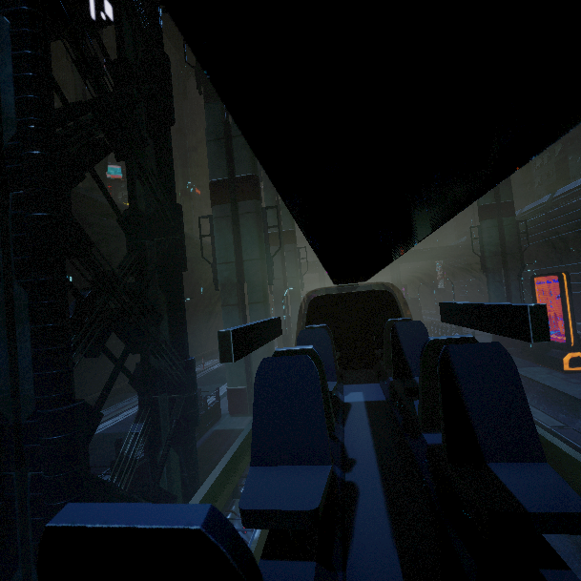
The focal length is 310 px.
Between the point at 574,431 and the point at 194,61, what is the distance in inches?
2203

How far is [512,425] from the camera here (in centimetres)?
175

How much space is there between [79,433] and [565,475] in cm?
426

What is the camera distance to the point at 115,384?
859 inches

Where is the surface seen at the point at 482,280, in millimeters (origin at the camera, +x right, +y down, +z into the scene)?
(31667, -1737, 49928)

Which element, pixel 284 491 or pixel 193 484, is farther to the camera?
pixel 193 484

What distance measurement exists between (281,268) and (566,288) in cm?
1681

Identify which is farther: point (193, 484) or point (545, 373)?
point (545, 373)

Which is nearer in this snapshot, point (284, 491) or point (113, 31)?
point (284, 491)

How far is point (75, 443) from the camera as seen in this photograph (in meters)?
3.28

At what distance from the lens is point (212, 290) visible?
130ft

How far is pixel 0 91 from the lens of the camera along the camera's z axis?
343 cm

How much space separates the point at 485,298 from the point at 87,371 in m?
52.4

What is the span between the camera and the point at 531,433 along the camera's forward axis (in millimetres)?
1725

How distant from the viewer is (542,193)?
179ft

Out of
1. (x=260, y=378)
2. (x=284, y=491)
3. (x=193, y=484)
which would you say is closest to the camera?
(x=284, y=491)

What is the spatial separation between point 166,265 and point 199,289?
31434 millimetres

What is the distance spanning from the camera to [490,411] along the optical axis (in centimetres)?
179

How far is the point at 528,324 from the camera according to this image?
6.70 feet

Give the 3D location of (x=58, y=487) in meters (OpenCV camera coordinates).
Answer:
(-2.38, 2.02, 3.15)

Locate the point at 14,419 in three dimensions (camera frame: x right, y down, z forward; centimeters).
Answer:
(-296, 138, 331)

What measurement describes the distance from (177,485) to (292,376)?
5218 mm

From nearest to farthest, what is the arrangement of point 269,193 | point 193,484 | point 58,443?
point 58,443
point 193,484
point 269,193
